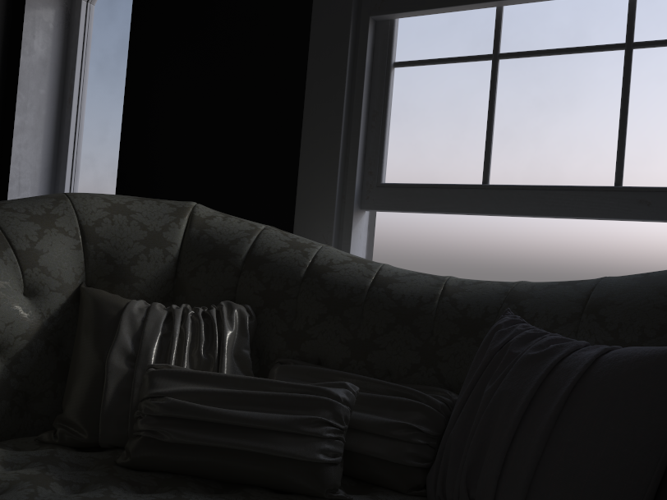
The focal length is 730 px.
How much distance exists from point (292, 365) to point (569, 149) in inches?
46.6

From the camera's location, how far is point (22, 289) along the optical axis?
1.99 m

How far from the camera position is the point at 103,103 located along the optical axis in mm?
4057

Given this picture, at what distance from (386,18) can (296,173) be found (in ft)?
2.29

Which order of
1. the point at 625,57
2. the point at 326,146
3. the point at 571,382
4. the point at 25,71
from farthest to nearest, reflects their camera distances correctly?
the point at 25,71, the point at 326,146, the point at 625,57, the point at 571,382

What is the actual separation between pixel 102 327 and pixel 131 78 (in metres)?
1.88

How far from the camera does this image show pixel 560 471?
133 centimetres

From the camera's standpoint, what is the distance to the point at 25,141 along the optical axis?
3978mm

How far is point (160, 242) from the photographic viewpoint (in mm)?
2222

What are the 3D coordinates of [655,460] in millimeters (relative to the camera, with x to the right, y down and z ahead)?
(568, 371, 1310)

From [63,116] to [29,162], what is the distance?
0.36m

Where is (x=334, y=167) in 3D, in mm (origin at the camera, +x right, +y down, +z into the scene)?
(4, -310, 2726)

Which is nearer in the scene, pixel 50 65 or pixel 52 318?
pixel 52 318

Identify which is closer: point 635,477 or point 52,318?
point 635,477

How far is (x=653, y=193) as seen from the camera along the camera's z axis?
2.26 meters

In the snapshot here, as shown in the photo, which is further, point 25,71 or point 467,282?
point 25,71

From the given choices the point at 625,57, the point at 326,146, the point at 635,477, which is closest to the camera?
the point at 635,477

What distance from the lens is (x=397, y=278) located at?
82.6 inches

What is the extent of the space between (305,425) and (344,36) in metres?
1.65

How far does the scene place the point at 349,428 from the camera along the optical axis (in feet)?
5.77

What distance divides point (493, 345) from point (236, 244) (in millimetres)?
926

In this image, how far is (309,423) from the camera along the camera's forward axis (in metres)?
1.61

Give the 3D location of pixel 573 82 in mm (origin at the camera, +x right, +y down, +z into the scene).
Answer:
(787, -550, 2426)
